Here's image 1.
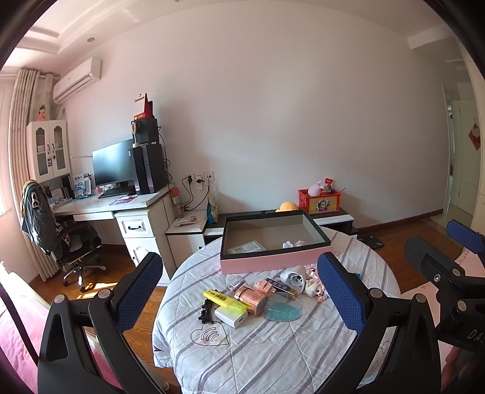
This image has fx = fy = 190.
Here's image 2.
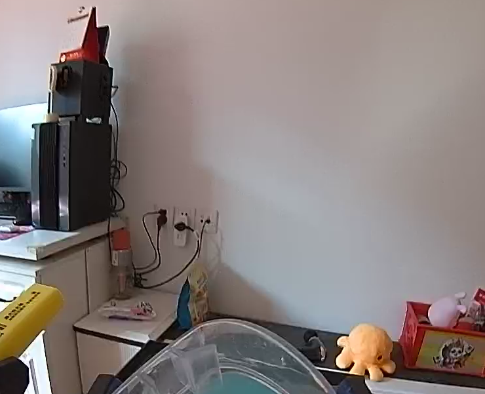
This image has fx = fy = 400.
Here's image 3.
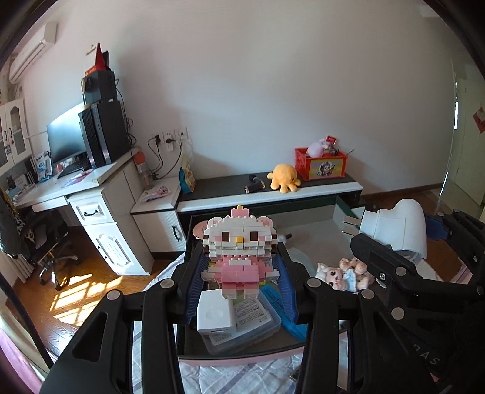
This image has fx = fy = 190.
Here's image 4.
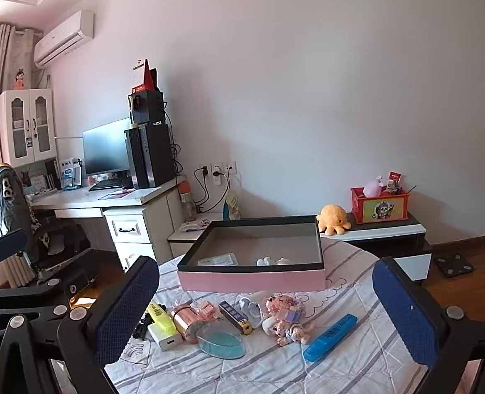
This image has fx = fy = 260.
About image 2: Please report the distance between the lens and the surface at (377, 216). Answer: 1.35 meters
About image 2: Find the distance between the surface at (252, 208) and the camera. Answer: 1.44 meters
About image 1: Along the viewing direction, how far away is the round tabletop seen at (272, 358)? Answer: 0.21 meters
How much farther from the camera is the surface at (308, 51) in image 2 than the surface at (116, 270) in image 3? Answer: 0.33 meters
